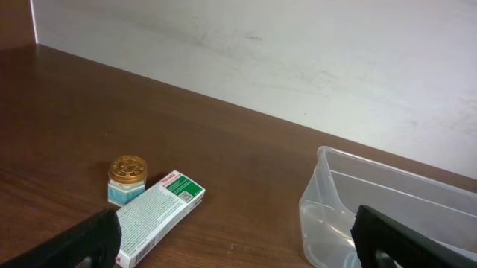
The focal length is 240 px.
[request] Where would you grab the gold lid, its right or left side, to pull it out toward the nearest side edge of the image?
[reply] left
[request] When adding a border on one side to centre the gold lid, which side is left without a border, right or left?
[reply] right
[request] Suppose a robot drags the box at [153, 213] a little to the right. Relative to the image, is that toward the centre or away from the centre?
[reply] toward the centre
